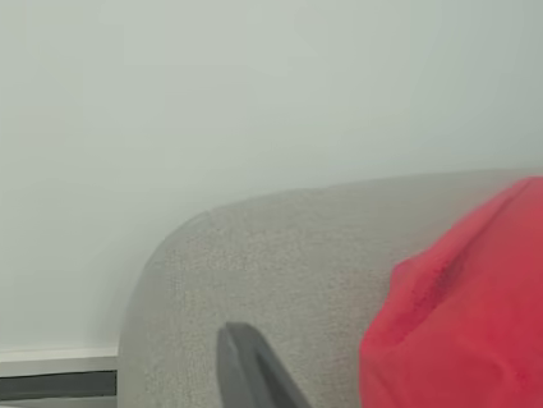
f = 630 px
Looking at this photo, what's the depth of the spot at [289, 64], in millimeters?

551mm

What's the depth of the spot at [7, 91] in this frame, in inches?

19.7in

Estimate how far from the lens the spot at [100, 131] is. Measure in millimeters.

540mm

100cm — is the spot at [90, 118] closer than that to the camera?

yes

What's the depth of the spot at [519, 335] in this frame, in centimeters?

22.5cm

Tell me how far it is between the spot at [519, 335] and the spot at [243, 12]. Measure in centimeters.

36.2cm

